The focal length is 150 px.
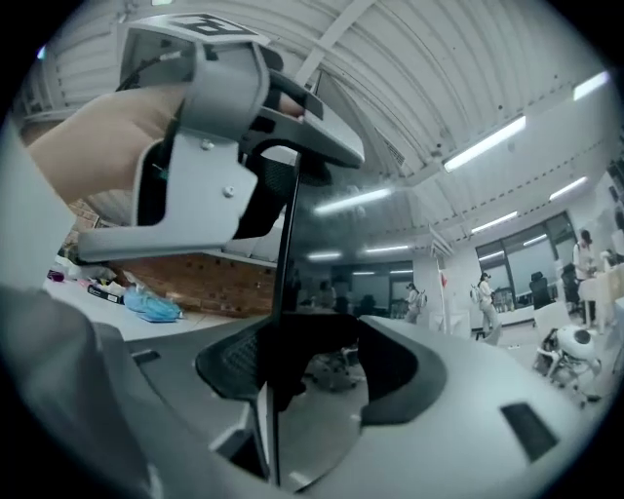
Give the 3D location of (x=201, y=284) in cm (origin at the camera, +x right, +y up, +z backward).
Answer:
(-74.5, -24.8, -80.6)

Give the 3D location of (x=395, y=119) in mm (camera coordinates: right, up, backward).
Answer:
(887, 1409, -1207)

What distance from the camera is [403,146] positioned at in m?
1.511

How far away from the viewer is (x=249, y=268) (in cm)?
101.1

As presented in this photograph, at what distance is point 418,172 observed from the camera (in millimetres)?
1814

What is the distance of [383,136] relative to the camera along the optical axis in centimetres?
127.4

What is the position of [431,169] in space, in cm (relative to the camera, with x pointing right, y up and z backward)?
(164.7, 109.7, -162.6)

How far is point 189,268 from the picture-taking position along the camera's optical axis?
791 mm

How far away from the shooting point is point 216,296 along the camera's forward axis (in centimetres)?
84.0

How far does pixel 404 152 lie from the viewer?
62.65 inches

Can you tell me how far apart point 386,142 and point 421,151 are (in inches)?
27.29

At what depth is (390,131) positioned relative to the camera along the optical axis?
1358 mm

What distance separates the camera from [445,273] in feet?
10.576
